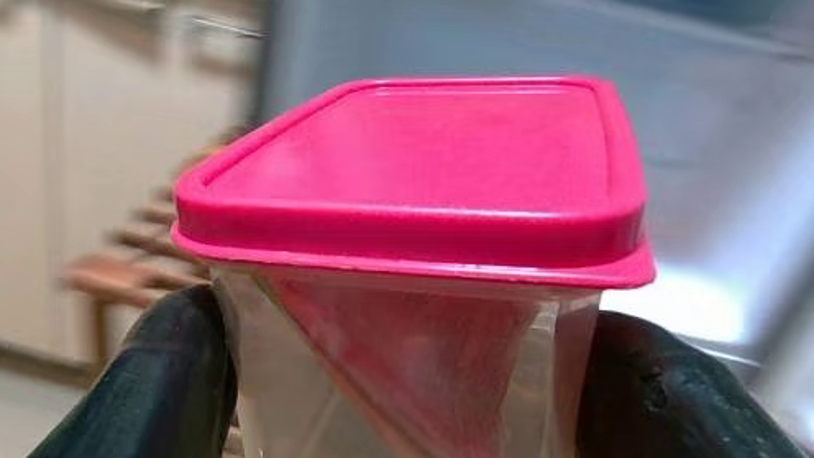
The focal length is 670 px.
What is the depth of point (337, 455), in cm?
10.5
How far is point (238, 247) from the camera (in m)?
0.084
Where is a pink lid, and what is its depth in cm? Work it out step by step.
Location: (416, 179)
Opposite edges: (178, 182), (644, 182)
Size in the image = 644 - 178 = 466 px
Real size ≈ 5.9 cm
Depth = focal length * real size / size in the image = 670 * 5.9 / 466 = 8.5 cm
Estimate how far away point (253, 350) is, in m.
0.097
